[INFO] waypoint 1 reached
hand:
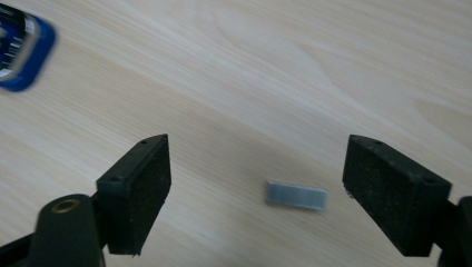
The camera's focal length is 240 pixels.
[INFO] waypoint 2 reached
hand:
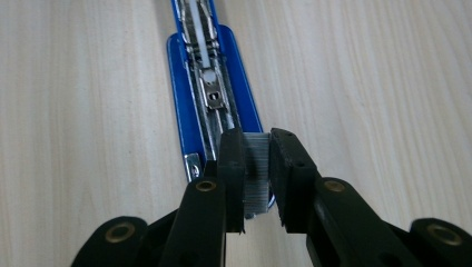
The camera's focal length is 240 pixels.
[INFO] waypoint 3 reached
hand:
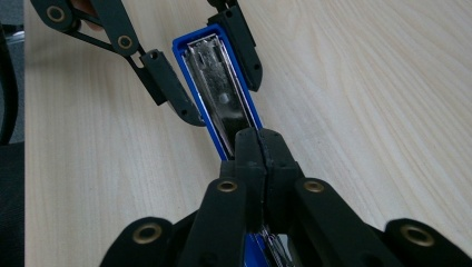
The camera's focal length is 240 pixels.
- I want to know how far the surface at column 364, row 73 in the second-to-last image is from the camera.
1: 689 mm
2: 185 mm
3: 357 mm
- 2
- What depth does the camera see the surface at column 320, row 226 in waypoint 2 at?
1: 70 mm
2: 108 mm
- 1
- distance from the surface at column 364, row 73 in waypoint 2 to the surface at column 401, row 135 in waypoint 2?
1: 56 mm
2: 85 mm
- 1
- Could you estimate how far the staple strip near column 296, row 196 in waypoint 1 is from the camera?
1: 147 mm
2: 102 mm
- 1
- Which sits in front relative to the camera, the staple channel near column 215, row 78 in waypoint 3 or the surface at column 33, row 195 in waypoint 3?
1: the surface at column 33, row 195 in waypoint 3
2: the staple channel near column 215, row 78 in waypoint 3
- 2
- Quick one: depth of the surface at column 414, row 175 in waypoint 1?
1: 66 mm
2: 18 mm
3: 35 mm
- 1
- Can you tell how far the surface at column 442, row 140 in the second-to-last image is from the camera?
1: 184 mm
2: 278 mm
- 1
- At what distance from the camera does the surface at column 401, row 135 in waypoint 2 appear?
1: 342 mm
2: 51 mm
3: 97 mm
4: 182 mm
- 4
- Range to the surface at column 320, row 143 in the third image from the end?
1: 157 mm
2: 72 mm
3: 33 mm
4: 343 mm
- 1
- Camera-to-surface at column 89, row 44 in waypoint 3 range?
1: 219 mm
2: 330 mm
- 1
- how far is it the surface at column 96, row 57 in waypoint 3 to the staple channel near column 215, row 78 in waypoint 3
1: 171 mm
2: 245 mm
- 1
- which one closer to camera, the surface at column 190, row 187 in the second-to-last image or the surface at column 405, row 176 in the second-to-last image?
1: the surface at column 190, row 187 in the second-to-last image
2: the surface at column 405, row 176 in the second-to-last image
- 1
